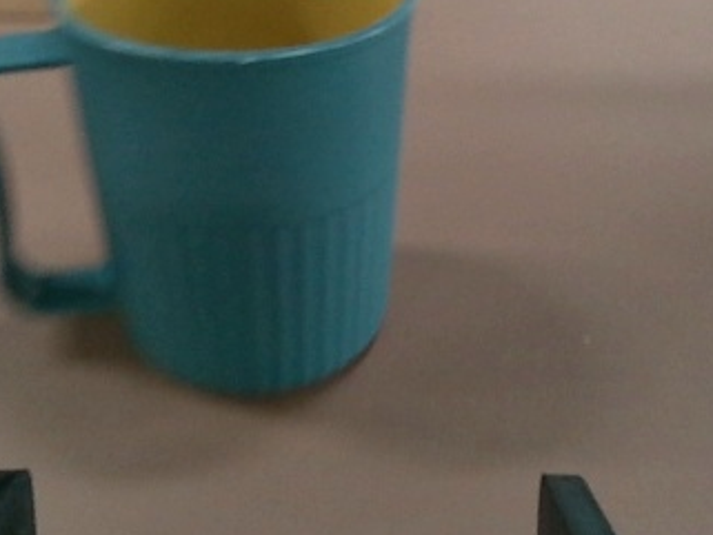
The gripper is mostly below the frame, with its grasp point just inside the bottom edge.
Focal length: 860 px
the dark teal cup seen at (236, 56) target offset from the gripper tips: Left by 1 cm / up by 9 cm / forward by 1 cm
